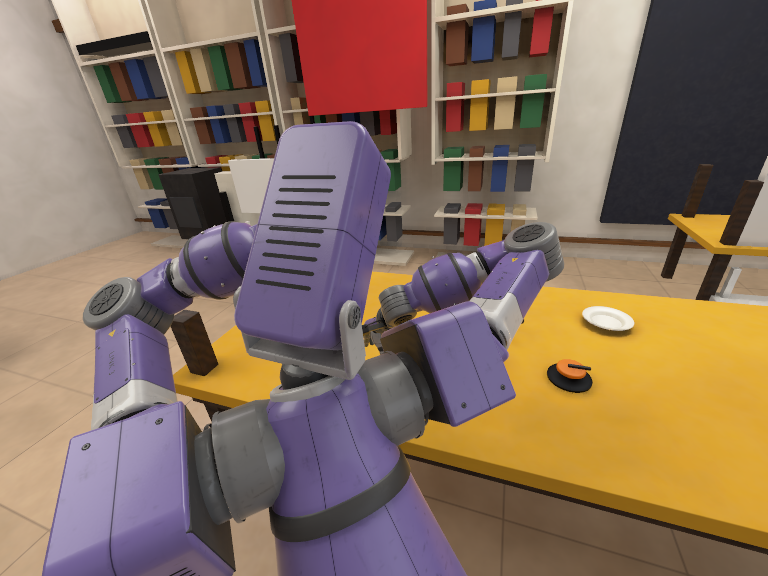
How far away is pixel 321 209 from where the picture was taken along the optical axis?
0.365 meters

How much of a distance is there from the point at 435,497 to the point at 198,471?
1.370 meters

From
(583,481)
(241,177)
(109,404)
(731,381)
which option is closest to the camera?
(109,404)

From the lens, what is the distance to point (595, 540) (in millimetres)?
1265

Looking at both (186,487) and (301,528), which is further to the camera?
(301,528)

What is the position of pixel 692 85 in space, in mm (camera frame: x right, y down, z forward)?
(2354, -1545, 2578)

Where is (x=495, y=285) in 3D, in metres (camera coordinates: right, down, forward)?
(0.187, -0.004, 0.565)

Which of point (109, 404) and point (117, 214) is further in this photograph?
point (117, 214)

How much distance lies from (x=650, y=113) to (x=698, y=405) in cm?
290.0

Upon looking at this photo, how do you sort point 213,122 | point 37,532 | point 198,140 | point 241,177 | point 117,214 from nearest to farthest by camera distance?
point 37,532, point 241,177, point 213,122, point 198,140, point 117,214

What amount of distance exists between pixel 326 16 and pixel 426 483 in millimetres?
3185

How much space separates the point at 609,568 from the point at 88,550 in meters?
1.584

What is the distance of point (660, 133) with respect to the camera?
2.768 m

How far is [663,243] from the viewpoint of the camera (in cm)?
314.2

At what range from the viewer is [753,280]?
2862mm

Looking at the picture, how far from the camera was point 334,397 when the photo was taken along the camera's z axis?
0.385 meters

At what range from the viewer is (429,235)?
3.862 m

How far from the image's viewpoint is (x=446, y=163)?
3.020m

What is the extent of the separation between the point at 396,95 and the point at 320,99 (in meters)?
0.675

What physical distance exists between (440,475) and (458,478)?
80mm

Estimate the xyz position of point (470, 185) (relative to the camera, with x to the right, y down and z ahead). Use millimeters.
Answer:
(776, -920, 3031)

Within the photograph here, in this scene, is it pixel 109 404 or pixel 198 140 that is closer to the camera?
pixel 109 404

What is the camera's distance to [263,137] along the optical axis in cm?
347.3
